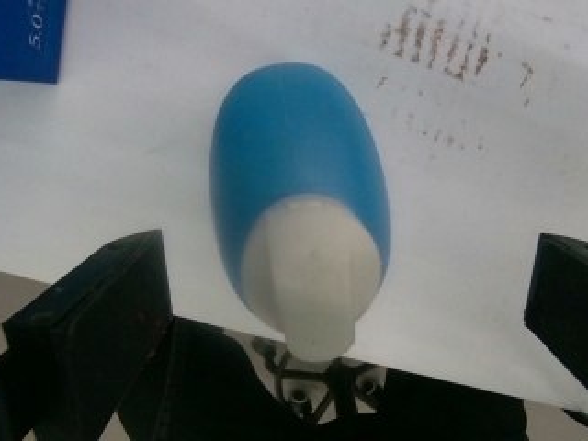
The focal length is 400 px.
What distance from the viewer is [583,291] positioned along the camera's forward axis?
77 mm

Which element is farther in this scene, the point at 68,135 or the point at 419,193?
the point at 419,193

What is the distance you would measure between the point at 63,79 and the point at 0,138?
56mm

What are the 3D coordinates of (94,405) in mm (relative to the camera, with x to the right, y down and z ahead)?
(-33, 31, 67)

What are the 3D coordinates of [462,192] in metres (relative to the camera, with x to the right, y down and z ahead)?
(0.132, -0.022, 0.309)

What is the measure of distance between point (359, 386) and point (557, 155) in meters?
0.953

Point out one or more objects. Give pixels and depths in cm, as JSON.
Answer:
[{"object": "bottle", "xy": [302, 215], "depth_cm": 9.1}]

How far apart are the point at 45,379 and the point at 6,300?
3.846ft

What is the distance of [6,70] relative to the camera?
0.202 m

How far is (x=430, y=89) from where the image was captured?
0.283 metres

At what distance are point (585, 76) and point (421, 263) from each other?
0.185 m

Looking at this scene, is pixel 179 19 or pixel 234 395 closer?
pixel 179 19

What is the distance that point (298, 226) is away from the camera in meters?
0.089

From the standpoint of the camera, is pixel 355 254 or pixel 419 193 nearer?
pixel 355 254

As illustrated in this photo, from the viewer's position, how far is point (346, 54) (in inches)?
10.71

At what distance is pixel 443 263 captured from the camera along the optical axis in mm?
328

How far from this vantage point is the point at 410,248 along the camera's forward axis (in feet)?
1.057

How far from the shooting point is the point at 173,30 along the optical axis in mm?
251
